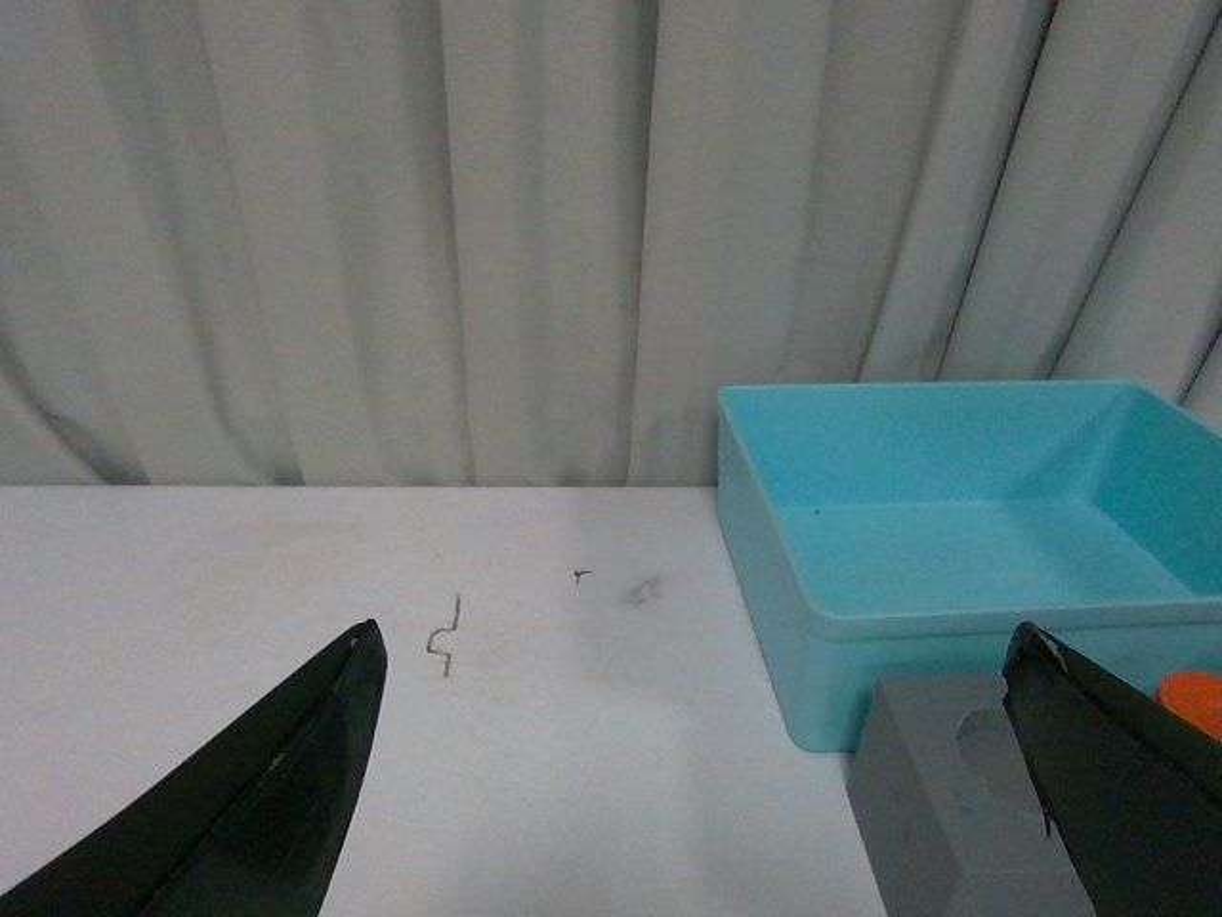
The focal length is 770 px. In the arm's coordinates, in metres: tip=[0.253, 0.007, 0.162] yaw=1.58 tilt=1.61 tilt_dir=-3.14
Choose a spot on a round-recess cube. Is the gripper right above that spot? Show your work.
Round-recess cube: pixel (953, 812)
Spot straight below the gripper: below the image
Error right in the image ≈ 0.124 m
Error up in the image ≈ 0.106 m
Image right, in the arm's axes = (cos(yaw), sin(yaw)) = (cos(1.58), sin(1.58)) = (-0.009, 1.000)
Image up, in the arm's axes = (-sin(yaw), cos(yaw)) = (-1.000, -0.009)
Move = error right × image right + error up × image up = 0.124 × (-0.009, 1.000) + 0.106 × (-1.000, -0.009) = (-0.107, 0.123) m
Goal = tip + move = (0.253, 0.007) + (-0.107, 0.123) = (0.146, 0.130) m
Length of the move = √((-0.107)² + 0.123²) = 0.163 m
Lined up (within 0.02 m)? 0.163 ≥ 0.02, so no
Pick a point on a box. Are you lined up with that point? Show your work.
Box: pixel (823, 633)
Spot straight below the gripper: below the image
Error right in the image ≈ 0.095 m
Error up in the image ≈ 0.188 m
Image right, in the arm's axes = (cos(yaw), sin(yaw)) = (cos(1.58), sin(1.58)) = (-0.009, 1.000)
Image up, in the arm's axes = (-sin(yaw), cos(yaw)) = (-1.000, -0.009)
Move = error right × image right + error up × image up = 0.095 × (-0.009, 1.000) + 0.188 × (-1.000, -0.009) = (-0.189, 0.093) m
Goal = tip + move = (0.253, 0.007) + (-0.189, 0.093) = (0.064, 0.100) m
Length of the move = √((-0.189)² + 0.093²) = 0.211 m
Lined up (within 0.02 m)? 0.211 ≥ 0.02, so no
